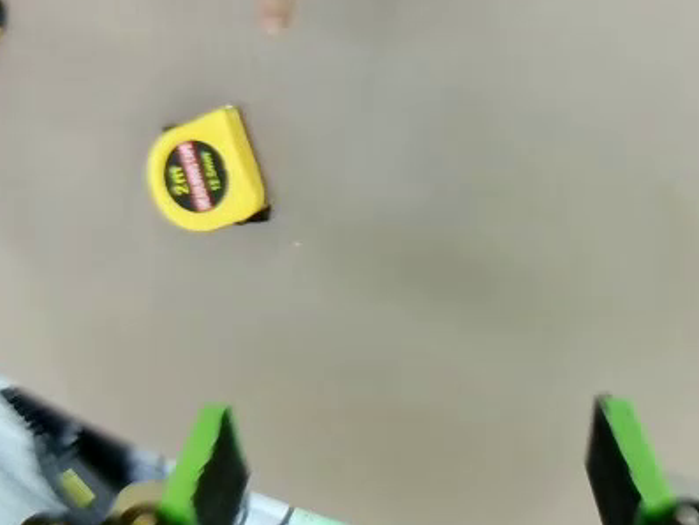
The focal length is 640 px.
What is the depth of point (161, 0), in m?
0.324
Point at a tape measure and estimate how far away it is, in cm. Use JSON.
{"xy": [205, 175], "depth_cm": 32.1}
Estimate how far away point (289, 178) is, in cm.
34.3
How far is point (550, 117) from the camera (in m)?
0.331
